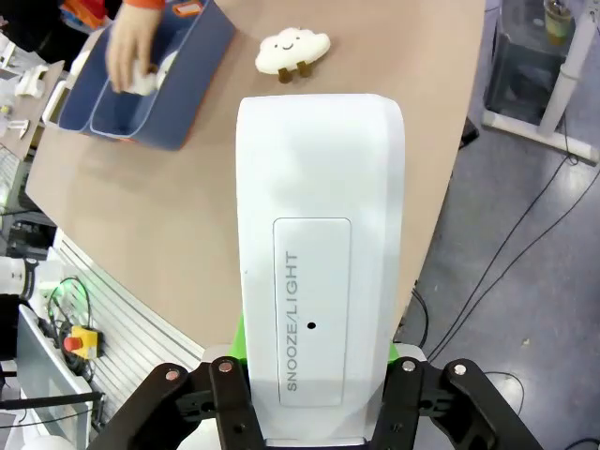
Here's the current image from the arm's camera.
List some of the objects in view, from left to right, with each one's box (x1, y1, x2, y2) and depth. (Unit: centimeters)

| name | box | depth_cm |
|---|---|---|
| blue storage bin | [74, 0, 234, 149] | 45.7 |
| white cloud plush toy | [255, 28, 330, 82] | 41.4 |

